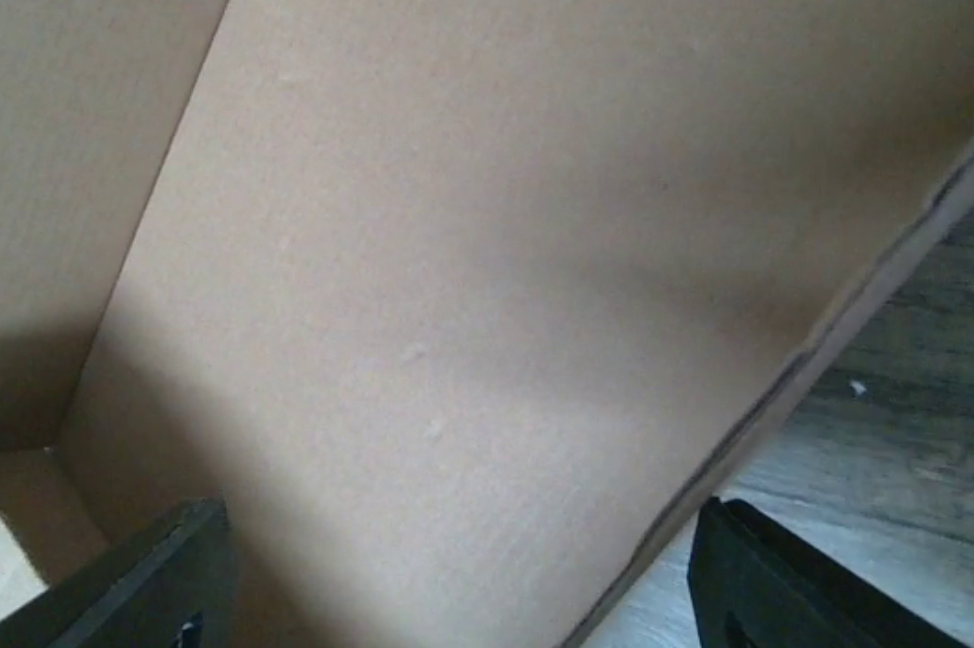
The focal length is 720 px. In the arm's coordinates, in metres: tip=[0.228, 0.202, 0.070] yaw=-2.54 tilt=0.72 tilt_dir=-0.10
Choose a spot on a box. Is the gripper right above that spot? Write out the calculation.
Box: at (424, 214)
Where the gripper would land: (624, 456)
Offset right in the image: about -0.048 m
Offset up in the image: about 0.051 m
Image right, in the arm's axes = (cos(yaw), sin(yaw)) = (cos(-2.54), sin(-2.54)) = (-0.824, -0.566)
Image up, in the arm's axes = (-sin(yaw), cos(yaw)) = (0.566, -0.824)
Move = offset right * image right + offset up * image up = -0.048 * (-0.824, -0.566) + 0.051 * (0.566, -0.824) = (0.068, -0.015) m
Goal = tip + move = (0.228, 0.202) + (0.068, -0.015) = (0.296, 0.187) m
Distance to move = sqrt(0.068^2 + (-0.015)^2) = 0.070 m
Lined up (within 0.02 m)? 0.070 >= 0.02, so no
